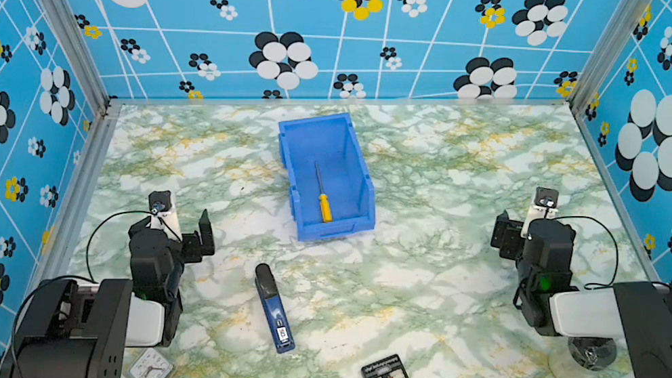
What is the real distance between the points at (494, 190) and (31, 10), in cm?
101.3
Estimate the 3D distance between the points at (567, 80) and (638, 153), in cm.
24.9
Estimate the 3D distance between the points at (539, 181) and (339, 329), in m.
0.54
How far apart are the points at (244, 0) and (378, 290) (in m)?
0.65
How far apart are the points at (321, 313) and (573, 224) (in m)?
0.54
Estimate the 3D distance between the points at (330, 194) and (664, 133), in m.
0.66
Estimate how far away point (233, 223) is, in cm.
101.4
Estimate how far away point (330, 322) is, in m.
0.89
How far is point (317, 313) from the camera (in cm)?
89.5
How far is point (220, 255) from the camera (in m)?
0.97
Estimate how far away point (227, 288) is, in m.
0.93
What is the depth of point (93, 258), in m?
0.96
